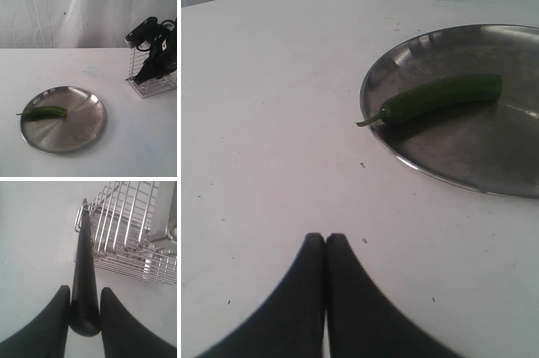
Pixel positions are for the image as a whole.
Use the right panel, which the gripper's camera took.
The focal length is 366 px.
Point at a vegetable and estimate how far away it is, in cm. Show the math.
Location: (441, 93)
Edge pixels: (379, 111), (502, 81)
Span in the image = sqrt((502 - 379)^2 + (111 - 81)^2) = 127 px
Real span: about 11.5 cm
Depth = focal length * real span / span in the image = 366 * 11.5 / 127 = 33.1 cm
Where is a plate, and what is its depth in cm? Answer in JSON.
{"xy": [501, 149], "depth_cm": 31.7}
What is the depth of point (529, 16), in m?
0.463
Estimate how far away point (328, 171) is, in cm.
31.8
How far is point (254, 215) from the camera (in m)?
0.294
